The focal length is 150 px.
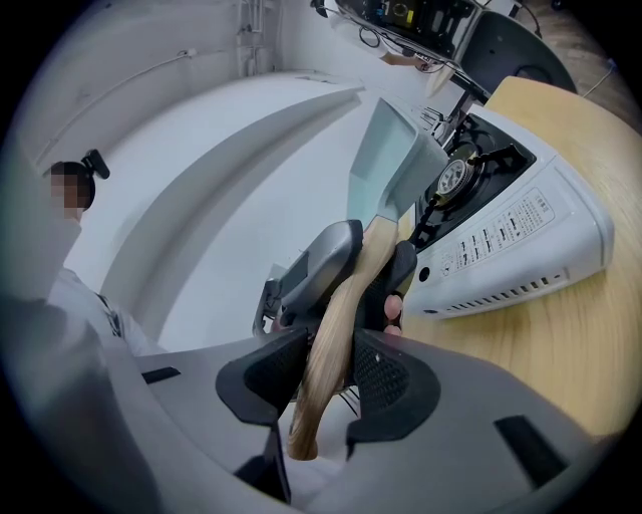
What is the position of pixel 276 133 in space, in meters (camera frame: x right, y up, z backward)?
(-0.268, 0.667, -0.670)

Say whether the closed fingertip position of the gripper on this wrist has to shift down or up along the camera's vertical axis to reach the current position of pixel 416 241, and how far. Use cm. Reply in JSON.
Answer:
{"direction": "up", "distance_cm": 7.8}

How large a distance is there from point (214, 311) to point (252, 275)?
0.493ft

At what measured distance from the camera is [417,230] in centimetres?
23.4

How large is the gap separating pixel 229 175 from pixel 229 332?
605mm

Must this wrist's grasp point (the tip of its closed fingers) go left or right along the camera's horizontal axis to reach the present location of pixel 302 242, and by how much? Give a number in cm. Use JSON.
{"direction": "left", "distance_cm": 6.8}

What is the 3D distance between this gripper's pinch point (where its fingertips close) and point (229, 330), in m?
0.374

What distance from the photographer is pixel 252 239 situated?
457 mm

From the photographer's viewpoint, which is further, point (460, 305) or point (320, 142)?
point (320, 142)

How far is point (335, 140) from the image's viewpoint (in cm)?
80.1

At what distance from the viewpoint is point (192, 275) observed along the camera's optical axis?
0.374 metres

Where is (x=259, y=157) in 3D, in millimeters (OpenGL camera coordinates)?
(-319, 475, -620)

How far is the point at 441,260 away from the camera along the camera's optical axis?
17.4cm

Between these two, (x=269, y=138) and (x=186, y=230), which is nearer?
(x=186, y=230)

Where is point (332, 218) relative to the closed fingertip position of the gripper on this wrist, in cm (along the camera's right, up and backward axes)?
(3.2, 19.0, -43.4)

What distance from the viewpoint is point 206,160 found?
392mm

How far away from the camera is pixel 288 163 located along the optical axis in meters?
0.634

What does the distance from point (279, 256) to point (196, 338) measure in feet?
1.123

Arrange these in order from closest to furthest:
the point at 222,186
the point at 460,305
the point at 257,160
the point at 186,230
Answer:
1. the point at 460,305
2. the point at 186,230
3. the point at 222,186
4. the point at 257,160

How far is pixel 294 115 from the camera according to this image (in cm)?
70.7

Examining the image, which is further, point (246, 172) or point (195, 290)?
point (246, 172)

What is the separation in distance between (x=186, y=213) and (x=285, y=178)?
0.410m

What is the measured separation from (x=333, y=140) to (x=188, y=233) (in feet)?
2.968

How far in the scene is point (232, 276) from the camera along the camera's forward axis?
15.76 inches

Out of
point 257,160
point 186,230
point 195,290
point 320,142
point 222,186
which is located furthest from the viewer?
point 320,142

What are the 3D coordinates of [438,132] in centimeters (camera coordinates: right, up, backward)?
(119.4, 131.0, -110.6)

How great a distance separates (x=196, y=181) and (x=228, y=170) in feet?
0.532
